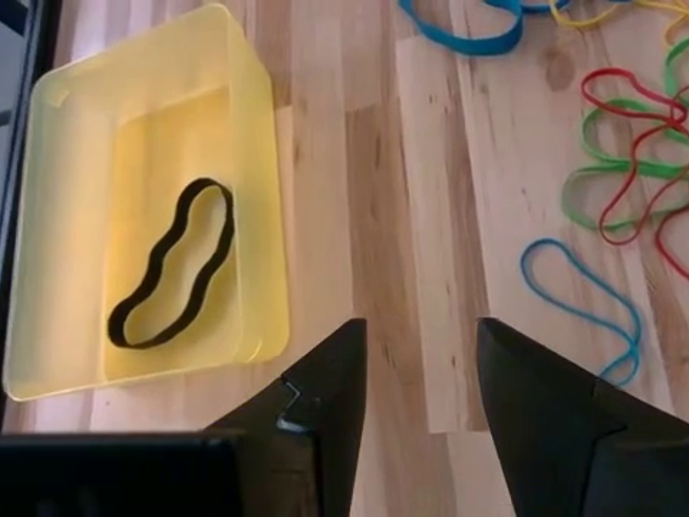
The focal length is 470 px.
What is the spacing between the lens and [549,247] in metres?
0.272

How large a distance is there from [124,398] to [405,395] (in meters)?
0.225

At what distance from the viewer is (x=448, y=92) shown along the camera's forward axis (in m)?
0.323

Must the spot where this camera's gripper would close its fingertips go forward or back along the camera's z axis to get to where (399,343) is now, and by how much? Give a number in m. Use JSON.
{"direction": "forward", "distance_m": 0.188}

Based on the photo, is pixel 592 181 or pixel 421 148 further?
pixel 421 148

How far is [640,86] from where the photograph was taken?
0.887ft

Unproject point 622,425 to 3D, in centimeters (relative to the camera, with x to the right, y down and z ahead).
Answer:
(3.6, 2.2, 5.7)

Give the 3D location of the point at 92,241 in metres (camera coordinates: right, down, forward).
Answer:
(-0.209, -0.014, 0.408)

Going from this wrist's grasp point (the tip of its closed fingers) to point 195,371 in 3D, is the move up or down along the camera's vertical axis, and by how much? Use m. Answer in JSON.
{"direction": "down", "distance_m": 0.063}

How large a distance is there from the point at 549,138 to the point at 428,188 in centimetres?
8.4

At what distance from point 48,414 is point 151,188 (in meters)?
0.202

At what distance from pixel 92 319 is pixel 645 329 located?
397 millimetres

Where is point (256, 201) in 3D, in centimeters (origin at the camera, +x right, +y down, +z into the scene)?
(-5.9, -3.8, 32.3)

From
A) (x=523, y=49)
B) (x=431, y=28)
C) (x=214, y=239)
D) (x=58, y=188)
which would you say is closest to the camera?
(x=523, y=49)

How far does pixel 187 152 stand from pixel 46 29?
10.28 inches

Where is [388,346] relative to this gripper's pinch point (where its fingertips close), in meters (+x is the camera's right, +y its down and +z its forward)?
(0.008, 0.037, 0.191)

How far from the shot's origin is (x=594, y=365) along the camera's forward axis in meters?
0.248

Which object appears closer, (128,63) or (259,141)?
(259,141)

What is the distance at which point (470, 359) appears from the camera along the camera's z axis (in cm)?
27.6

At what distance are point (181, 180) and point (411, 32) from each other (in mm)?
220

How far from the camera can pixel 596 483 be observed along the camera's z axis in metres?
0.056

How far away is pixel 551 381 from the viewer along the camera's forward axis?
0.070 metres

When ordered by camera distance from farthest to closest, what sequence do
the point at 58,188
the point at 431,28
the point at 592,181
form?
the point at 58,188, the point at 431,28, the point at 592,181

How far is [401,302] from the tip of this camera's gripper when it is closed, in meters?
0.195

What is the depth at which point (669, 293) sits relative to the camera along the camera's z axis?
0.789 feet

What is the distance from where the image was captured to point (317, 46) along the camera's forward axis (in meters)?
0.380

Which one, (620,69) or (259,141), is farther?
(259,141)
